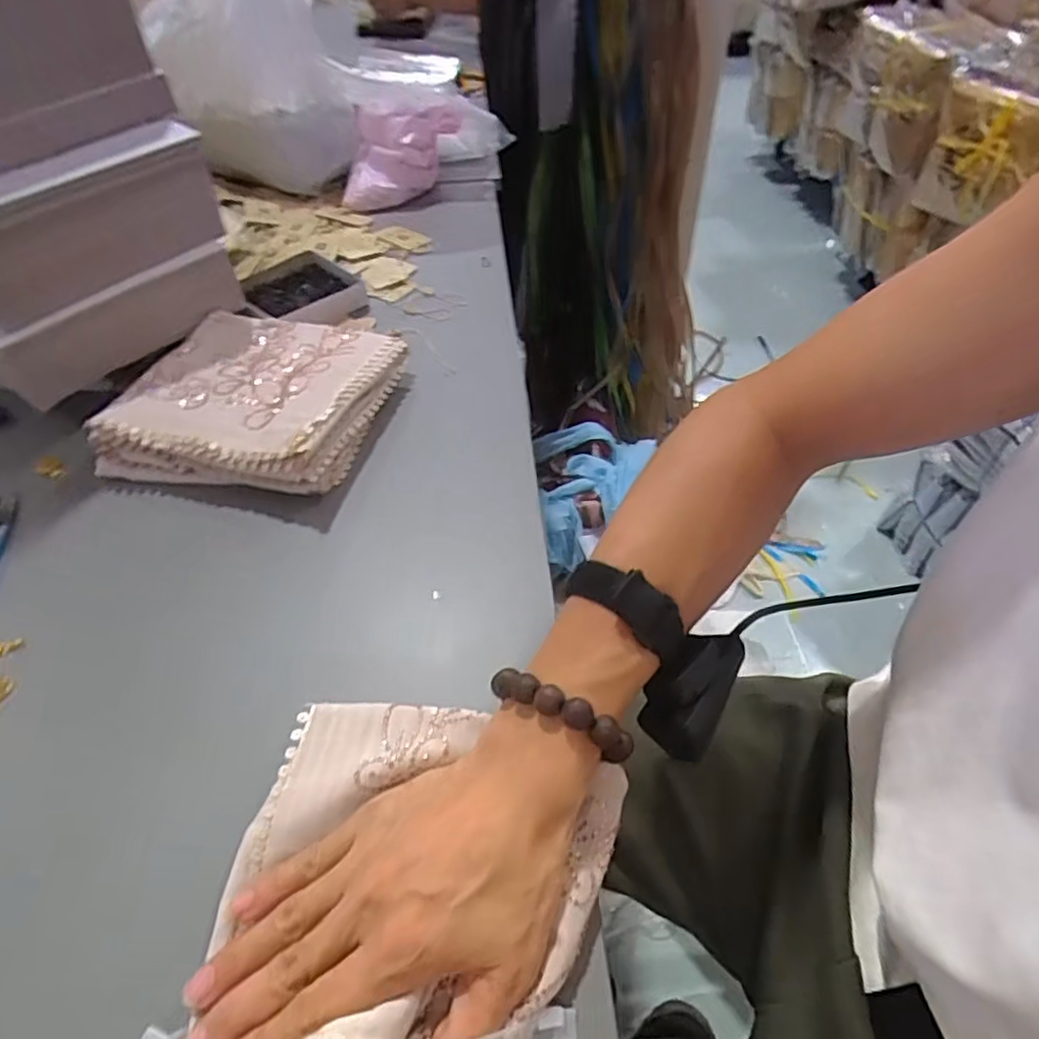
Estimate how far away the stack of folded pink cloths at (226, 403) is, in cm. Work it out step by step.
Edge pixels: (87, 421), (362, 444)
Actual span ≈ 22.9 cm
Span in the image = √((362 - 87)² + (444 - 421)²) = 276 px
Focal length ≈ 640 px
Distance from the camera = focal length · actual span / span in the image = 640 · 22.9 / 276 = 53.1 cm
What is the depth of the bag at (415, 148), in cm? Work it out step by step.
Edge pixels: (357, 140), (510, 140)
Actual span ≈ 19.7 cm
Span in the image = 510 - 357 = 153 px
Distance from the camera = focal length · actual span / span in the image = 640 · 19.7 / 153 = 82.4 cm
